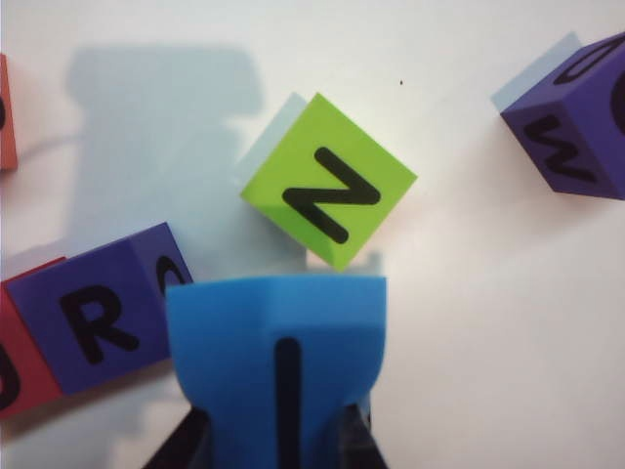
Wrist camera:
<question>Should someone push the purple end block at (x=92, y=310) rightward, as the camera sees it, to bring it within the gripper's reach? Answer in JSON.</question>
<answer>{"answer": "yes"}</answer>
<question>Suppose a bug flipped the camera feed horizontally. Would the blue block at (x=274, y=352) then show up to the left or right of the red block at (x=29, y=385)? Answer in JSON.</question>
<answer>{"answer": "left"}</answer>
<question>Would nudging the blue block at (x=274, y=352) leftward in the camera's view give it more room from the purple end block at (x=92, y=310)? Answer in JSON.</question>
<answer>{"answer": "no"}</answer>
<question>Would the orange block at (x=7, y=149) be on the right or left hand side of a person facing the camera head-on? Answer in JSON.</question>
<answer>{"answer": "right"}</answer>
